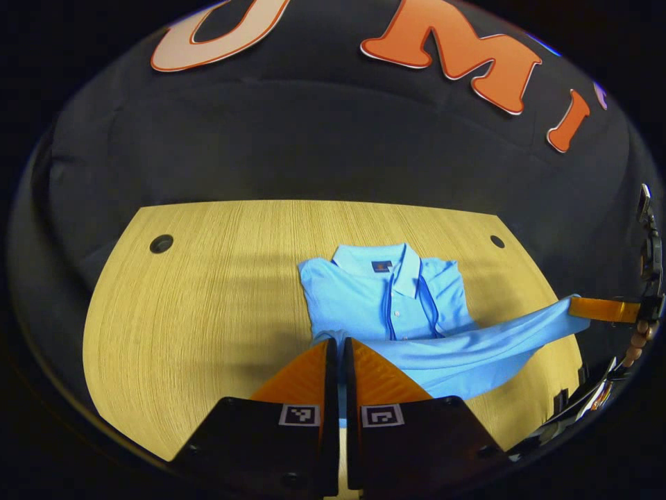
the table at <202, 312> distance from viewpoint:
0.28 m
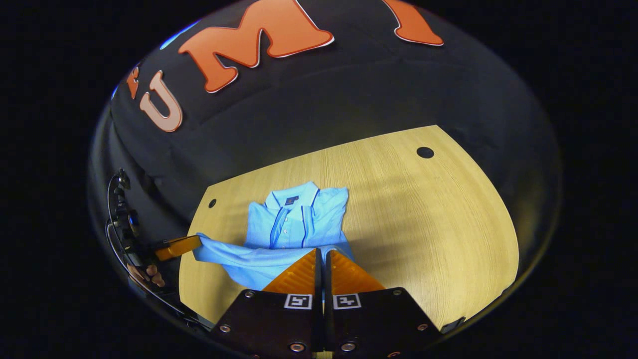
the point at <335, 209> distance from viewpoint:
0.34 m
